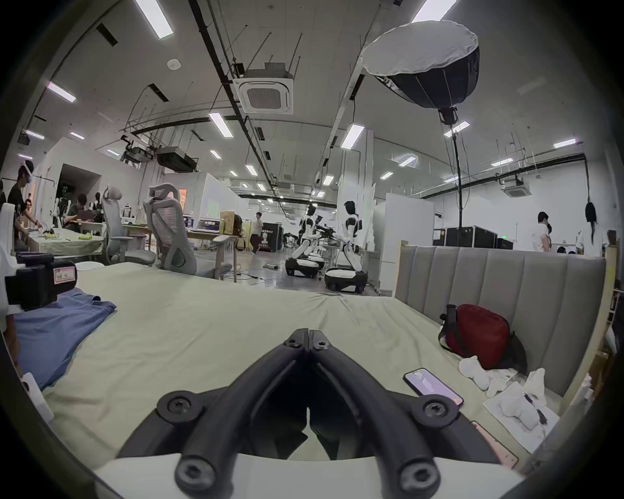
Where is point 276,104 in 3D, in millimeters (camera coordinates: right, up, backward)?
(-637, 2629, -2631)

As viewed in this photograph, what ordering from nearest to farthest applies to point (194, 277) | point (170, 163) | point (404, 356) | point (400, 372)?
point (400, 372) < point (404, 356) < point (194, 277) < point (170, 163)

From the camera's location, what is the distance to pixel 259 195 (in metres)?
7.57

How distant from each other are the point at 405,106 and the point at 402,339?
5.77 meters

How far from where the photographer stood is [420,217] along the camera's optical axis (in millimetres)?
2843

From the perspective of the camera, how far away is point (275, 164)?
7.52 m

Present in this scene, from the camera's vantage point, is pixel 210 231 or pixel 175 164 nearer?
pixel 210 231

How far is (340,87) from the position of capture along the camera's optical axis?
3436 millimetres

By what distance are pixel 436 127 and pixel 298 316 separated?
21.612ft

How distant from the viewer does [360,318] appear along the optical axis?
0.72m

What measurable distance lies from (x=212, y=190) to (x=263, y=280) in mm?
5304

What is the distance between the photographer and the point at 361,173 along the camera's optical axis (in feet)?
18.71

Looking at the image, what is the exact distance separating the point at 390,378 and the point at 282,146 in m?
7.76

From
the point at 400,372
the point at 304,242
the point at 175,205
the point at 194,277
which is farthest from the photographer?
the point at 304,242

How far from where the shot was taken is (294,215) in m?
7.69

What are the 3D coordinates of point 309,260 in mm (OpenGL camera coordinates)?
(-60, -226, -3919)

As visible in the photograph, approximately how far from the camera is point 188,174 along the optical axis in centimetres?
573.5

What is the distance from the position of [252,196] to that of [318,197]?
9.338ft

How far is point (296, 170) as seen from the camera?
300.43 inches

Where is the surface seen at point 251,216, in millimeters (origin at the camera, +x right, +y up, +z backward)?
(-2618, 1420, -7636)

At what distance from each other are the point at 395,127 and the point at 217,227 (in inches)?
237.09

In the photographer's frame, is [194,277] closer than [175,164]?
Yes

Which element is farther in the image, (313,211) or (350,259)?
(313,211)
